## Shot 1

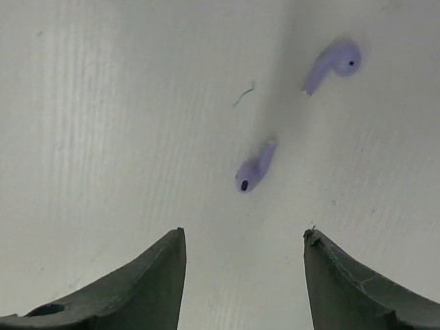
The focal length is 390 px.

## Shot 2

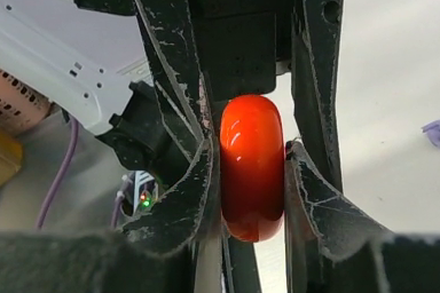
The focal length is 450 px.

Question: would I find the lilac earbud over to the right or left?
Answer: Right.

